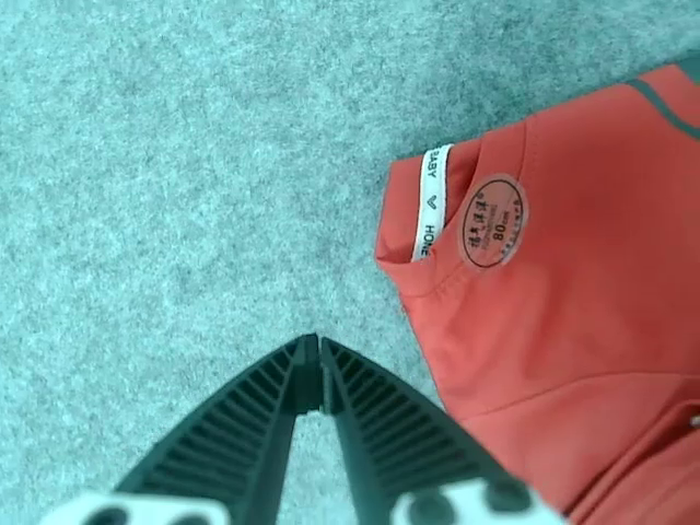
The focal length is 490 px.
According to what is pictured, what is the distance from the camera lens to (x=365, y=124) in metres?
0.218

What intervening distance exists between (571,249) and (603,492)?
0.329 feet

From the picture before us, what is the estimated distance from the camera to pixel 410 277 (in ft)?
0.659

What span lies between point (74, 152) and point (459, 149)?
190 mm

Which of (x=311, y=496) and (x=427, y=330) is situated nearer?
(x=427, y=330)

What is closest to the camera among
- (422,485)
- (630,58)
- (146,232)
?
(422,485)

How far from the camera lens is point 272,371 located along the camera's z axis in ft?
0.382

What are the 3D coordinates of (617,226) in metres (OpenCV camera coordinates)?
(0.107, -0.015, 0.197)

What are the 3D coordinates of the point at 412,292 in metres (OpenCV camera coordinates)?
(0.027, 0.012, 0.202)

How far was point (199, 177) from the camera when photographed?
0.236m

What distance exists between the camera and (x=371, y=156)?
0.714 ft

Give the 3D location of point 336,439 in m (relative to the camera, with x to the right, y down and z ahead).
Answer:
(-0.005, 0.080, 0.226)

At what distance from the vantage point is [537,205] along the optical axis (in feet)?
0.652

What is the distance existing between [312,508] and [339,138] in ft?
0.556

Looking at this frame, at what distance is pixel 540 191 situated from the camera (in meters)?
0.198

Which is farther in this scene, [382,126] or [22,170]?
[22,170]

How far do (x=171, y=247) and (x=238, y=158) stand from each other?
5.5cm

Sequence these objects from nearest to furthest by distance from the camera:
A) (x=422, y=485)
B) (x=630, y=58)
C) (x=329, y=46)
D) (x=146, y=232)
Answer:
(x=422, y=485)
(x=630, y=58)
(x=329, y=46)
(x=146, y=232)

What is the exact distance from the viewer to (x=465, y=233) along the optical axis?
0.196 meters

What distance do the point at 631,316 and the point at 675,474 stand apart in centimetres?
6.5

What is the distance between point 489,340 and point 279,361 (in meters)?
0.112

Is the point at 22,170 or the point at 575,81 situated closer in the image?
the point at 575,81

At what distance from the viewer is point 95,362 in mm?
251
